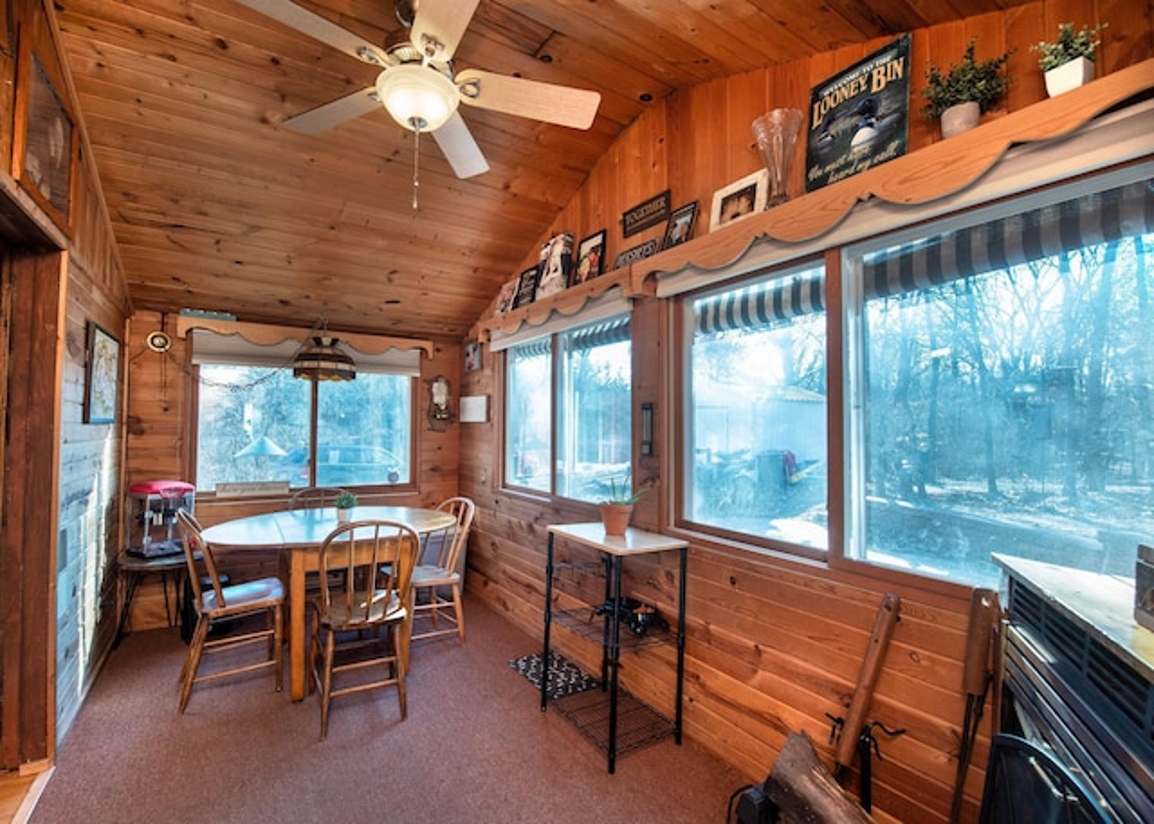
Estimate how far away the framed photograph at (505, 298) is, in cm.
414.6
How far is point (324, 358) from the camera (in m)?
3.23
